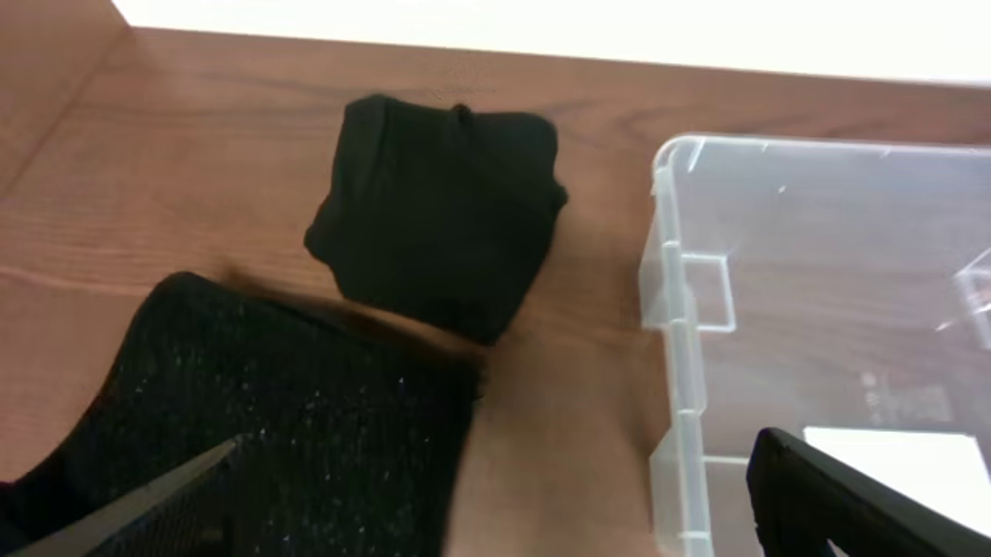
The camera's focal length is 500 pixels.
In this image, is the container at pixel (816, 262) less than 90 centimeters from the tips of the fingers? True or false? True
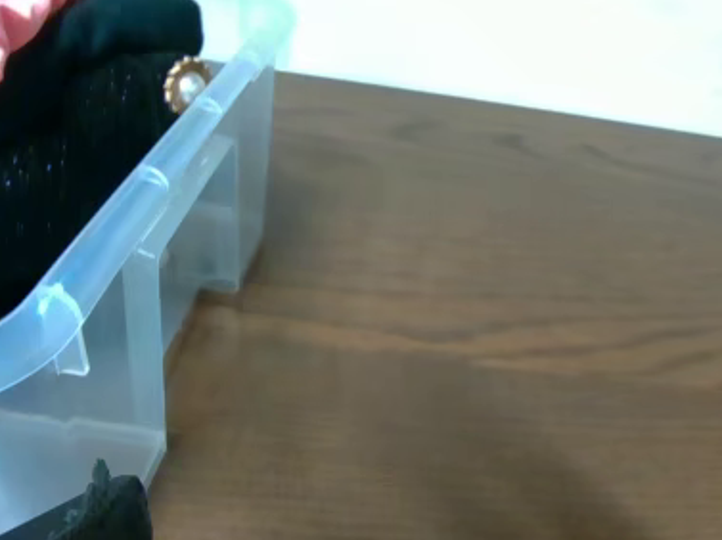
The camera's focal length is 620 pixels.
In this image, is the container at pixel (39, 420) less than 9 centimeters from the tips of the fingers? True or false? False
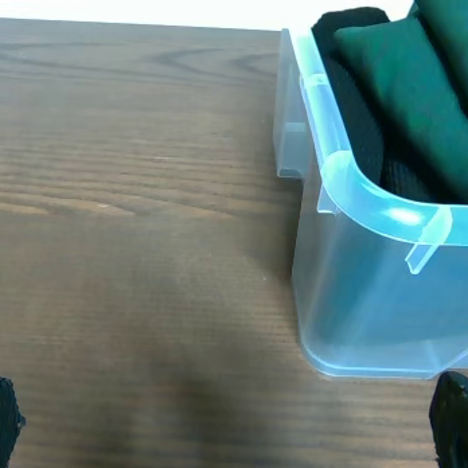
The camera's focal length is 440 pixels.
In this image, is the container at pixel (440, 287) less than 15 centimeters from the tips of the fingers? True or false? True
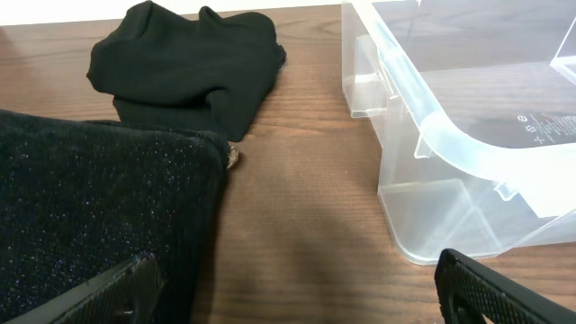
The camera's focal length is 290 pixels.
In this image, is the container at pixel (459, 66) less than 80 centimeters from the tips of the fingers? True or false? True
